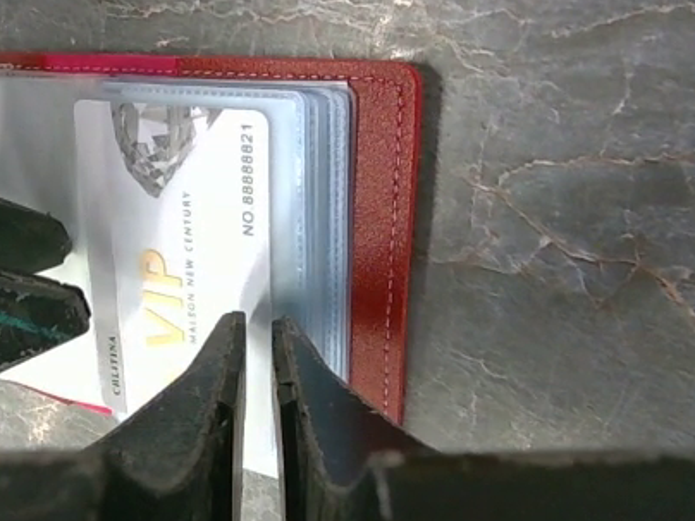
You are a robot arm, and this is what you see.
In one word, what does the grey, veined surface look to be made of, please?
Marble
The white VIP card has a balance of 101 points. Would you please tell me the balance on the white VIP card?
The white VIP card has a balance of 101 points.
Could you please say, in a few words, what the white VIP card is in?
A red holder with clear sleeves
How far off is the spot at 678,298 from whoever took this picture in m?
~0.132 metres
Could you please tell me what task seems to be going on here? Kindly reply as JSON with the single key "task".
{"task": "putting a card into or taking it out of a card holder"}
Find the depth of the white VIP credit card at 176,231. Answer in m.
~0.154 metres
